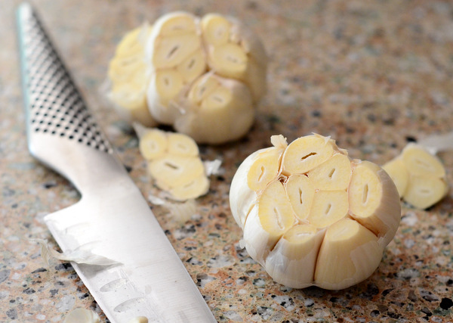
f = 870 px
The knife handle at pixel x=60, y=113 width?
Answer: Somewhere near 2.7 centimetres.
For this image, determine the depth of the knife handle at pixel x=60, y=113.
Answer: 37.7 centimetres.
